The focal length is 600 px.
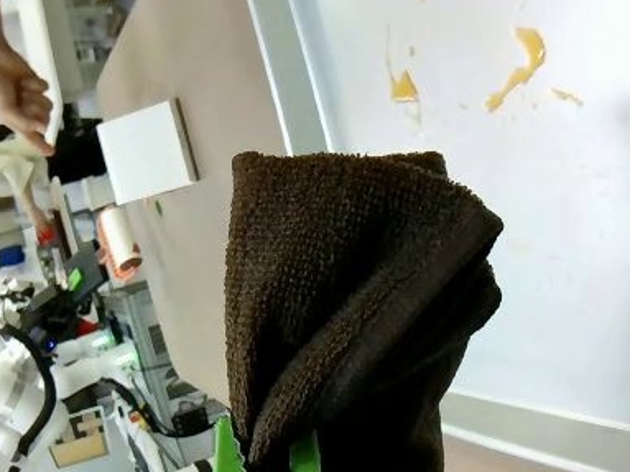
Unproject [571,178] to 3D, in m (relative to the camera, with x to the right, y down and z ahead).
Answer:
(0.120, -0.028, 0.262)

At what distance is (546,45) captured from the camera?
25.4 centimetres

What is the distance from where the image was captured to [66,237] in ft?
7.392

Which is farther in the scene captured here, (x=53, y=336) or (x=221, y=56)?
(x=53, y=336)

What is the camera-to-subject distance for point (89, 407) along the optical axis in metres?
2.935

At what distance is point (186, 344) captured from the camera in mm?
997

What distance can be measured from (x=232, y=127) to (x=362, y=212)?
482 mm

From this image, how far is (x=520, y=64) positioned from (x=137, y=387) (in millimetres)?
2356

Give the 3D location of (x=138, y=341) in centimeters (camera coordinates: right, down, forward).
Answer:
(-70.8, 42.4, 233.0)

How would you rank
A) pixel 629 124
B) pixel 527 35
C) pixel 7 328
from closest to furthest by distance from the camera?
pixel 629 124
pixel 527 35
pixel 7 328

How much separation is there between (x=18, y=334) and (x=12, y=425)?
0.175m

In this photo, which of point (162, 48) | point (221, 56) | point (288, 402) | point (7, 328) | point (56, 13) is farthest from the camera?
point (56, 13)

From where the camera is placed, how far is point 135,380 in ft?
7.638

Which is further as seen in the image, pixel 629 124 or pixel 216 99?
pixel 216 99

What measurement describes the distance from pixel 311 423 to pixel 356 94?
301 mm

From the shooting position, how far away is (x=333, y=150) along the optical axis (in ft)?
1.416

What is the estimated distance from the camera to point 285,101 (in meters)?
0.432

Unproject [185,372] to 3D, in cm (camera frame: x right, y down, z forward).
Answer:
(-23.4, 24.7, 105.2)

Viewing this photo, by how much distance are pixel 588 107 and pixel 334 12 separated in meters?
0.201

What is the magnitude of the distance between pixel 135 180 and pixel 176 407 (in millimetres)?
1899

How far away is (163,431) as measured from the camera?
92.36 inches

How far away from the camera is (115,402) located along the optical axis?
2.854 metres

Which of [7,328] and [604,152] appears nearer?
[604,152]
